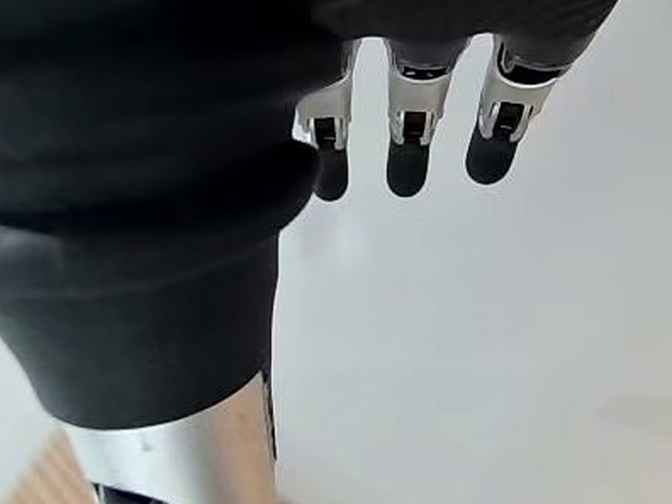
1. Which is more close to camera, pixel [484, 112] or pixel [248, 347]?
Pixel [248, 347].
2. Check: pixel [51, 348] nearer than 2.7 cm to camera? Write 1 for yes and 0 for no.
0
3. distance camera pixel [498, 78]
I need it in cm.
13.5 cm.
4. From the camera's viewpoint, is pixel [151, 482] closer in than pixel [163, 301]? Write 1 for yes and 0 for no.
0
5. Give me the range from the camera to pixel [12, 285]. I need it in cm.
5.5 cm.
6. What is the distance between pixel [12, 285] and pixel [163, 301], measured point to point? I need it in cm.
1.5 cm.
